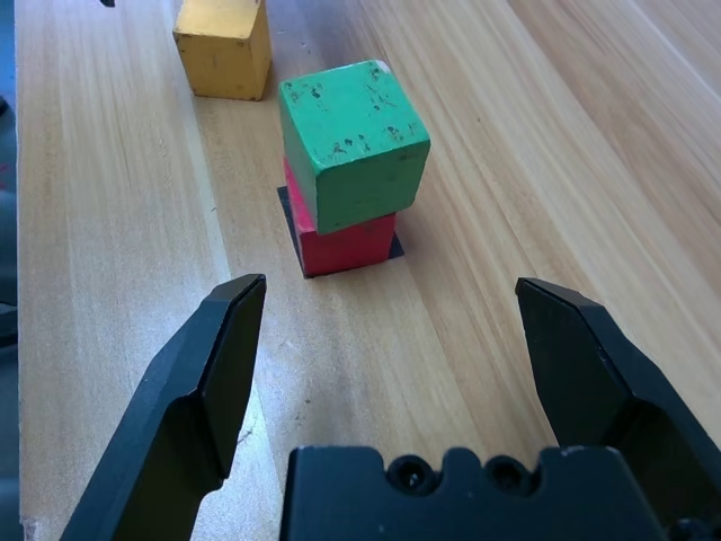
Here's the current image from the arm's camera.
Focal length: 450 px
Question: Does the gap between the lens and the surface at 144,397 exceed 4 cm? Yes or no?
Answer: Yes

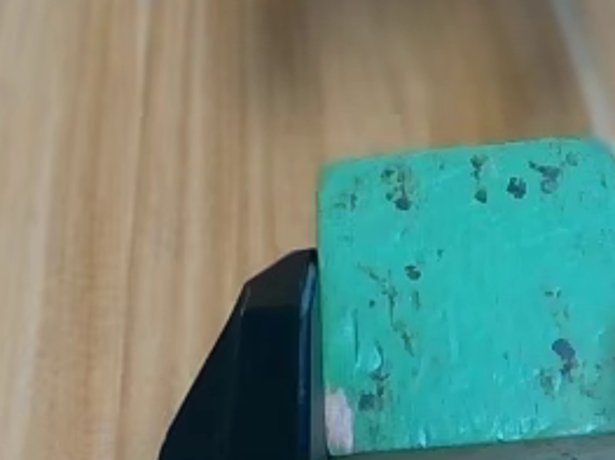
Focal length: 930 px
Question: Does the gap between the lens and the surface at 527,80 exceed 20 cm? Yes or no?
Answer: Yes

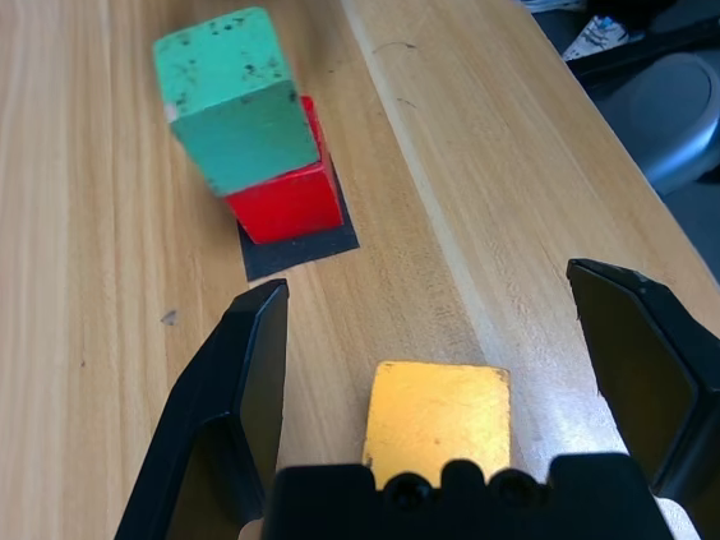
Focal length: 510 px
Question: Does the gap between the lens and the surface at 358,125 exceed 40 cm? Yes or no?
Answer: No

